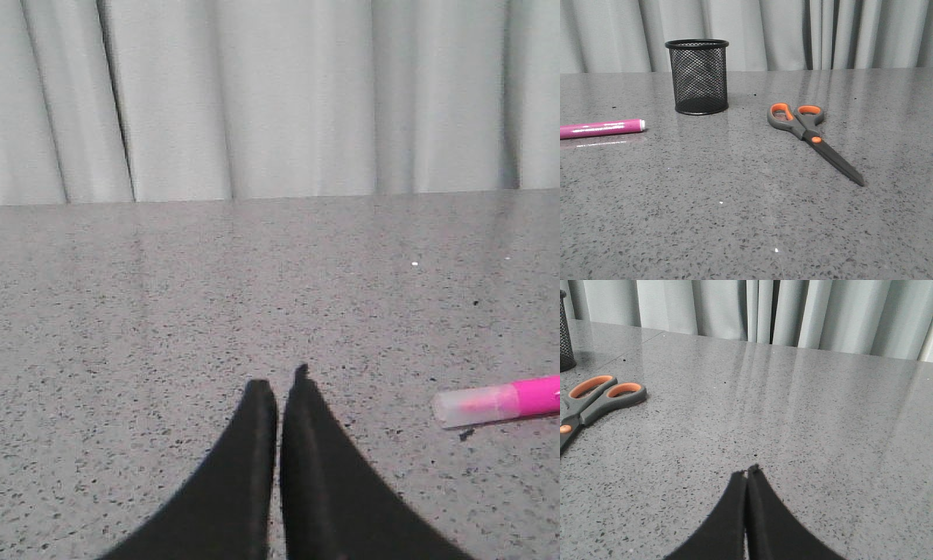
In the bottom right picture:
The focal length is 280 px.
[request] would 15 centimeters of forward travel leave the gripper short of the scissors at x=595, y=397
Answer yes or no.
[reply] Yes.
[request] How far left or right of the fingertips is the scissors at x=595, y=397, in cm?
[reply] 16.3 centimeters left.
